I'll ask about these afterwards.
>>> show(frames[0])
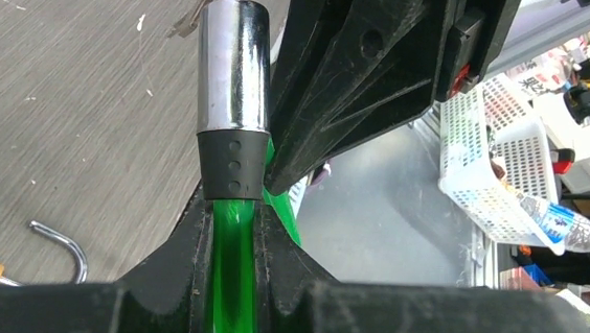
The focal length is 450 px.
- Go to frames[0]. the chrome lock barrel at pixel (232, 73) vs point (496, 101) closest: The chrome lock barrel at pixel (232, 73).
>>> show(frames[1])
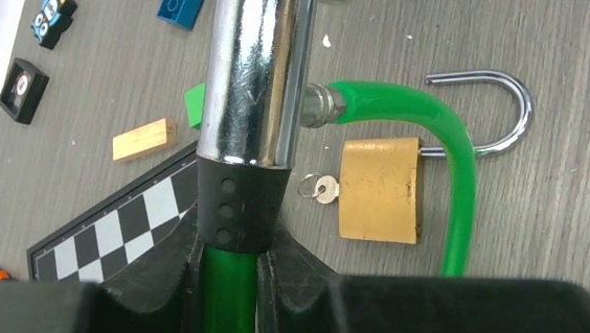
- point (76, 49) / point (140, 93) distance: 145 mm.
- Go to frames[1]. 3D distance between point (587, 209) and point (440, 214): 73 mm.
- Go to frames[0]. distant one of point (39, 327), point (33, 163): Point (33, 163).
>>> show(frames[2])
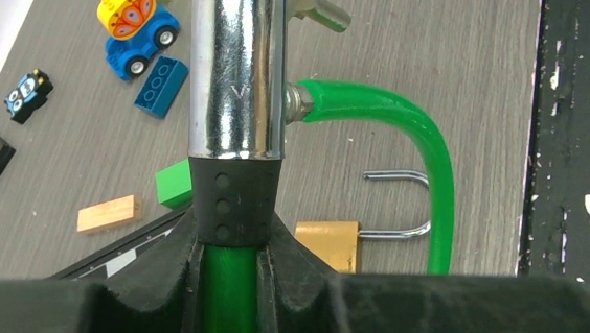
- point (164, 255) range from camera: 91 mm.
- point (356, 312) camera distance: 34 mm.
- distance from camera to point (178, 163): 408 mm.
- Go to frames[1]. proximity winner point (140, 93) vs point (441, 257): Point (441, 257).
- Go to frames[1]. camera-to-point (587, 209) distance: 257 mm.
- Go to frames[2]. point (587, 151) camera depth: 323 mm.
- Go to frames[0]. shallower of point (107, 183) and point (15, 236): Point (15, 236).
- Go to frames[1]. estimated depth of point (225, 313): 97 mm.
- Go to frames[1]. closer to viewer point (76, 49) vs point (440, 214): Point (440, 214).
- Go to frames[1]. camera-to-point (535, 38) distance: 280 mm.
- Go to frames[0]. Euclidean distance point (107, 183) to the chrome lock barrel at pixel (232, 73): 315 mm.
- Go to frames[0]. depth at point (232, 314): 122 mm.
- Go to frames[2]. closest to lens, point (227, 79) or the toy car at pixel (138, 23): Point (227, 79).
